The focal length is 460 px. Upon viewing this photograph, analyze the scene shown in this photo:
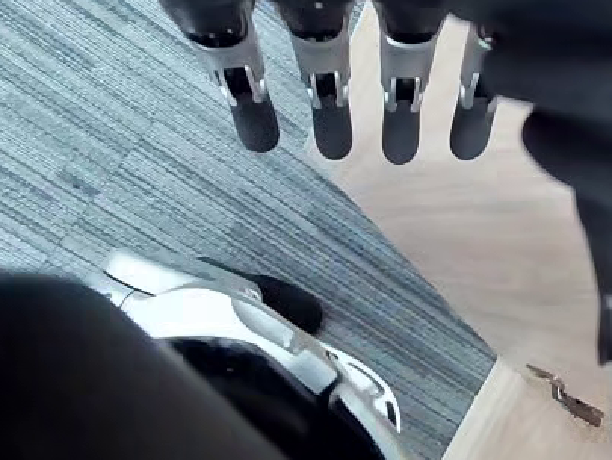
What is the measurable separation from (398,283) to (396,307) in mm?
35

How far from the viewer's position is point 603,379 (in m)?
0.360

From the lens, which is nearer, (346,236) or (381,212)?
(381,212)

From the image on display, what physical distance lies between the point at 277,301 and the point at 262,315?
1.686 ft

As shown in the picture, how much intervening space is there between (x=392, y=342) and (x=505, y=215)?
411 millimetres

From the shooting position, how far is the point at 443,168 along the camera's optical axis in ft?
0.986

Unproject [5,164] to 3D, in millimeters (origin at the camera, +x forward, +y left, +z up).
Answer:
(617, 347, 77)

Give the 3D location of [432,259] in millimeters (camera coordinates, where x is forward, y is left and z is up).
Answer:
(496, -142, -33)

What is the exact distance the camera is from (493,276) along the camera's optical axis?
0.381 m

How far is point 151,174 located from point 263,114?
0.502 meters

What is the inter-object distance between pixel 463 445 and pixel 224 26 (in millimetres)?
665

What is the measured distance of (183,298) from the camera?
118 mm

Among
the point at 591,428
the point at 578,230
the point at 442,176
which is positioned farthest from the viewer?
the point at 591,428

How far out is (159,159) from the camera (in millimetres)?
633

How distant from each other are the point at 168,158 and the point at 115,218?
0.324 feet

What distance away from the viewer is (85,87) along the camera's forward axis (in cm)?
62.8

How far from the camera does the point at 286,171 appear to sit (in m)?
0.647

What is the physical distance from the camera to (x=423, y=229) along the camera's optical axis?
44.1 cm

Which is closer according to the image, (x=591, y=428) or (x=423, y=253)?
(x=423, y=253)

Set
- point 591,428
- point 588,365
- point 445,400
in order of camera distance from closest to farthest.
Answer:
point 588,365 → point 591,428 → point 445,400

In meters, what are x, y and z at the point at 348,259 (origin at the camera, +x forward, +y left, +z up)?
(0.650, -0.061, -0.041)

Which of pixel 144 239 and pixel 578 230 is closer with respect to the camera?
pixel 578 230

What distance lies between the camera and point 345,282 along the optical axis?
649 millimetres
